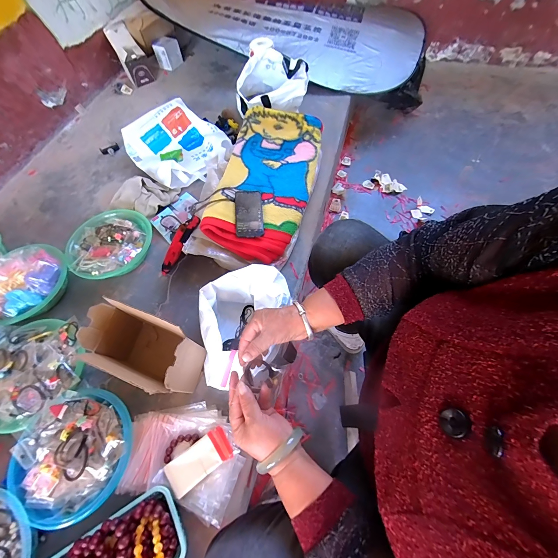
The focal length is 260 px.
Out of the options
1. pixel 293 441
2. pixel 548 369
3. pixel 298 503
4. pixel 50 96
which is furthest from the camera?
pixel 50 96

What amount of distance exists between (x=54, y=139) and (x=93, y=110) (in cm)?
24.4

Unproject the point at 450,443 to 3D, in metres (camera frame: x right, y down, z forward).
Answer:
(0.143, 0.137, 0.217)

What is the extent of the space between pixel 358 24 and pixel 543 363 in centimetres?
183.8

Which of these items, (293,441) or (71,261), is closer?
(293,441)

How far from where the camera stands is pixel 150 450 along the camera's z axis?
20.90 inches

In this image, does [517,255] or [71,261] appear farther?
[71,261]

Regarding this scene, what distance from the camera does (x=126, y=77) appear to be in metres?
1.369

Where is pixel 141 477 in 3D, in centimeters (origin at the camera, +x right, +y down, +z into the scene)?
(-26.9, 38.8, 51.2)

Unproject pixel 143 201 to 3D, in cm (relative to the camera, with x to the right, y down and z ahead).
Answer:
(-44.7, -25.7, 86.5)

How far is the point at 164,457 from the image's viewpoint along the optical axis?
0.547m

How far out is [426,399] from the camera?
0.242 meters

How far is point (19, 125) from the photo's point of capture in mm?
1030

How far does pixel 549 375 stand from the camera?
174 mm

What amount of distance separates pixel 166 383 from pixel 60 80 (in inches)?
56.95

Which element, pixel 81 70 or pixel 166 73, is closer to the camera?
pixel 81 70

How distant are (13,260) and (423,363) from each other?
1003 millimetres

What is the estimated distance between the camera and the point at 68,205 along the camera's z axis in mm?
951

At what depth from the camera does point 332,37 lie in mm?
1334

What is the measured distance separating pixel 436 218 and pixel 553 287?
1005 millimetres

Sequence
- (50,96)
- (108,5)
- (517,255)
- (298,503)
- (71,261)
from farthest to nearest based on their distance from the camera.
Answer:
(108,5)
(50,96)
(71,261)
(298,503)
(517,255)

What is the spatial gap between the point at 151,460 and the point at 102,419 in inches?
5.13

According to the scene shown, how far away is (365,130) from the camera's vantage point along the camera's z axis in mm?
1392
